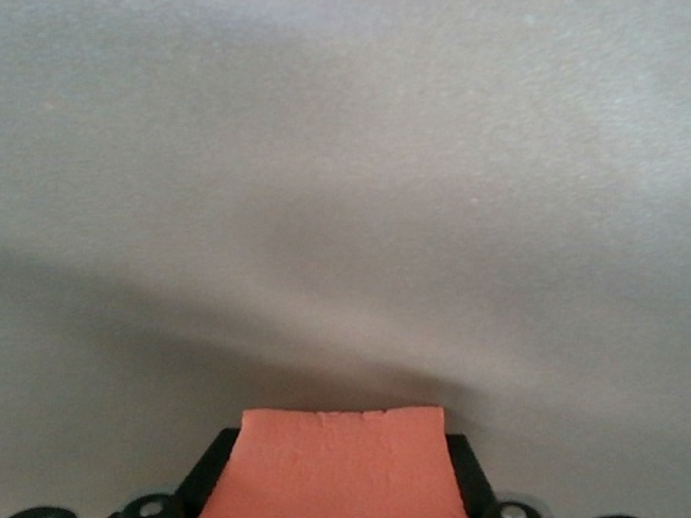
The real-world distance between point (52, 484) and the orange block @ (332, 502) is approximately 3.5in.
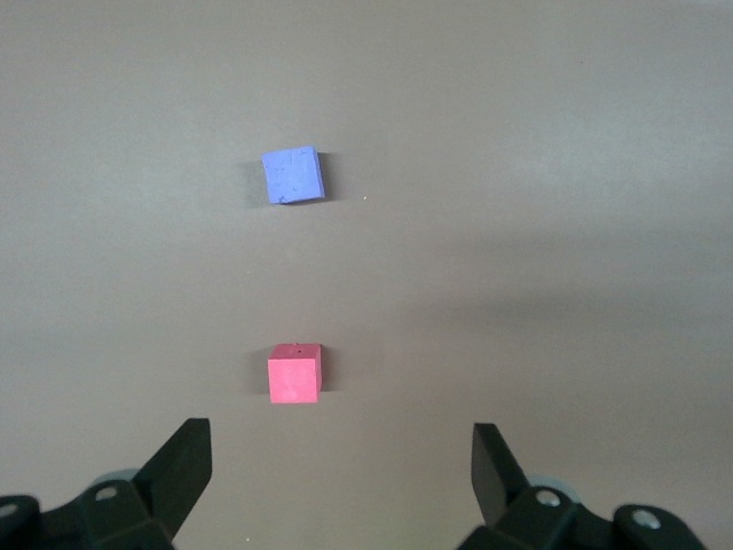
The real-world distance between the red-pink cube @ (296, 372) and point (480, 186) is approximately 13.3in.
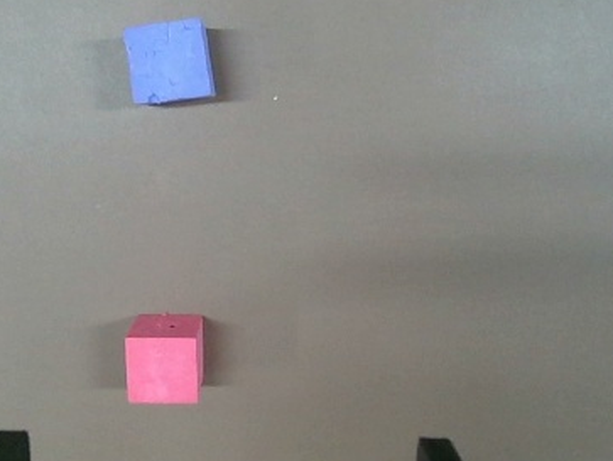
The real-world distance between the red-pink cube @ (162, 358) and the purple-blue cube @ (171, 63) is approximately 9.5in.
